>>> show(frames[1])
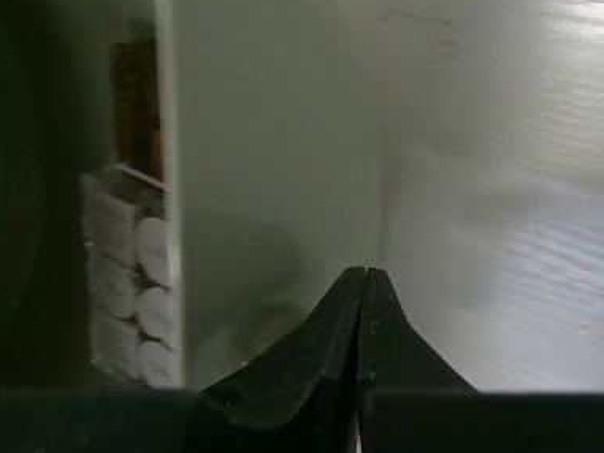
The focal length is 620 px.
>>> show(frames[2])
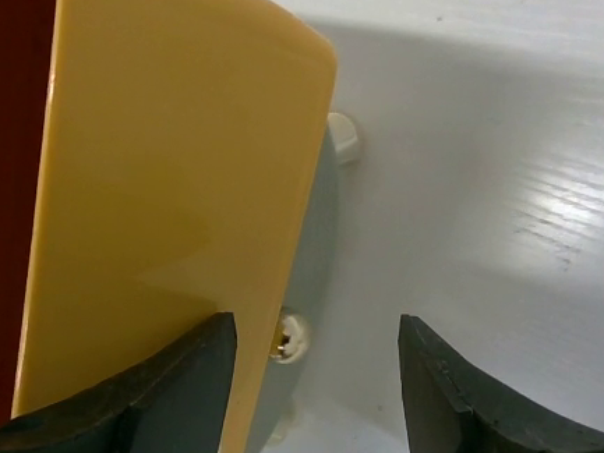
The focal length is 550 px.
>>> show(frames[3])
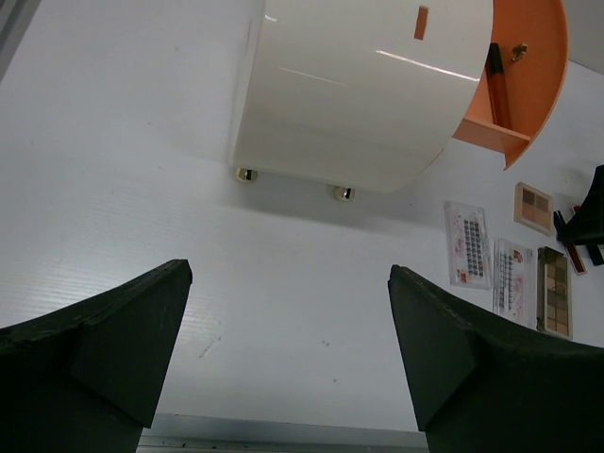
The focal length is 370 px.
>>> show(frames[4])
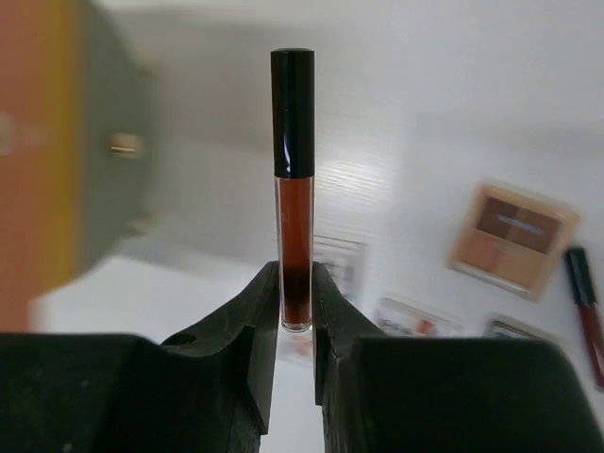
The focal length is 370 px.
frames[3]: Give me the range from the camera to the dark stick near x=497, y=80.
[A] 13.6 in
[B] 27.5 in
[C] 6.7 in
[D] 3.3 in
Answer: [A]
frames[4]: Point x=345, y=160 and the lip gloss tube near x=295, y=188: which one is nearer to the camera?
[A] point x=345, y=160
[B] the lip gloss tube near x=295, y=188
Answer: [B]
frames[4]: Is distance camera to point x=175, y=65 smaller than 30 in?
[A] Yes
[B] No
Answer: [A]
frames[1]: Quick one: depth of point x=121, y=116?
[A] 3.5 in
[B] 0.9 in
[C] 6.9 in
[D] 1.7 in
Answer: [C]
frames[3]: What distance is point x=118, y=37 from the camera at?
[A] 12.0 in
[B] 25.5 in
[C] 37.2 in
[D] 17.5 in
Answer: [D]
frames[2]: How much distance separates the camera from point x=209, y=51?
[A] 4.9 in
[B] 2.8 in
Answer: [A]
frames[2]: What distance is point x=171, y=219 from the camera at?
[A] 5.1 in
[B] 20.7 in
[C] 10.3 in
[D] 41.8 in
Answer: [A]
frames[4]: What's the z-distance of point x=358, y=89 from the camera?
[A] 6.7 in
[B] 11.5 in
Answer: [B]
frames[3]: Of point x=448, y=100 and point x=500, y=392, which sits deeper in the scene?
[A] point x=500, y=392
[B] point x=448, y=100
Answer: [B]
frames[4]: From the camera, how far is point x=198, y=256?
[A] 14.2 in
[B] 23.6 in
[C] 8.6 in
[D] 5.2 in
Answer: [A]
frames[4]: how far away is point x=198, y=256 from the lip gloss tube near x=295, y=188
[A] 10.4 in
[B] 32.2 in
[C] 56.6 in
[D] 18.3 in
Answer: [A]
